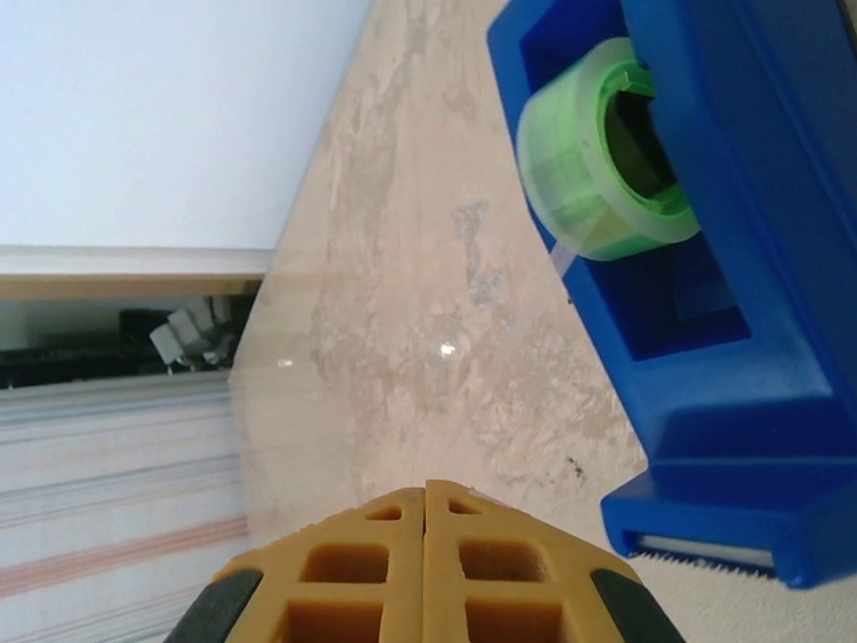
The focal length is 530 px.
Does moving the tape dispenser to the image centre require decreasing its x-coordinate?
Yes.
Suppose I mirror this picture across its vertical axis. Would the translucent green tape roll then appear on the right or left?
Left.
Reading the picture as a north-up map, is the tape dispenser further north than the translucent green tape roll?
No.
Of the two sideways gaps around the tape dispenser, is the gap to the left border the smaller one?
No.
